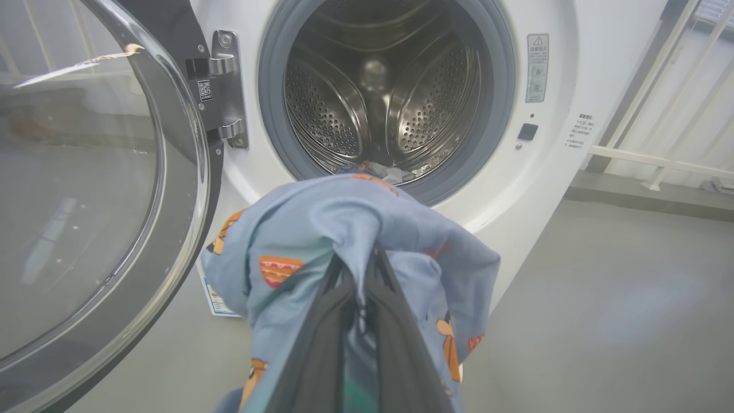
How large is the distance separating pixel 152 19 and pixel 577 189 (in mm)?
1505

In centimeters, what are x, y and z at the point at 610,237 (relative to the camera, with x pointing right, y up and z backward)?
(92.4, -14.5, -101.8)

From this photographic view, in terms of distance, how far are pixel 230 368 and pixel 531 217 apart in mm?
588

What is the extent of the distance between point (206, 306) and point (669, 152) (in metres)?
1.940

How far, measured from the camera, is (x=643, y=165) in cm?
132.3

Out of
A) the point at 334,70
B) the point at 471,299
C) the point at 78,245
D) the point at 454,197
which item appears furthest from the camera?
the point at 334,70

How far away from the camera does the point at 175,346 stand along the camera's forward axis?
52.1 cm

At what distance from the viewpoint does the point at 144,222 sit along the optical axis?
260mm

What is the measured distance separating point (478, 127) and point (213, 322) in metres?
0.617

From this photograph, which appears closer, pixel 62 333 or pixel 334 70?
pixel 62 333

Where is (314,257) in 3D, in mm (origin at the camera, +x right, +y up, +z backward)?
(-16, -20, -94)

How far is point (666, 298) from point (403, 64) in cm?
102.0

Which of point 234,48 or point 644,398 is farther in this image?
point 644,398

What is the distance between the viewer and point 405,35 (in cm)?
58.3

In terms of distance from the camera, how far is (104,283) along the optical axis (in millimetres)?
236

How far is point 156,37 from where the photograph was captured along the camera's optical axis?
8.65 inches

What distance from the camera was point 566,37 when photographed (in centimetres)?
31.4

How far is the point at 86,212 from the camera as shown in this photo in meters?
0.227

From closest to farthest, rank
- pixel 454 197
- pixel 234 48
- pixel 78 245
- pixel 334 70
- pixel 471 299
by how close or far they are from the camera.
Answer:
pixel 471 299 → pixel 78 245 → pixel 234 48 → pixel 454 197 → pixel 334 70

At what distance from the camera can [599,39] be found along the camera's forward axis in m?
0.304

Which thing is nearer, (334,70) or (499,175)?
(499,175)

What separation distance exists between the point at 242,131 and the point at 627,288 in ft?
3.589

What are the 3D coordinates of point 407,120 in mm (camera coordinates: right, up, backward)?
(107, 192, -695)
